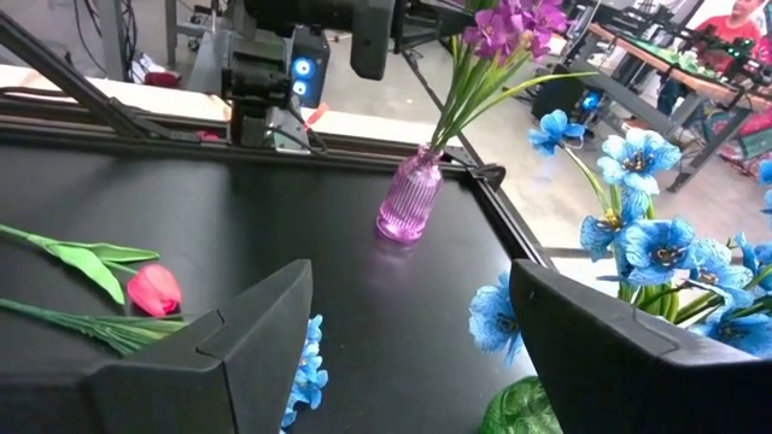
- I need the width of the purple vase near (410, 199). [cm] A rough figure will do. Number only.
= 6
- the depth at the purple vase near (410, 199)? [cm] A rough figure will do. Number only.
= 48
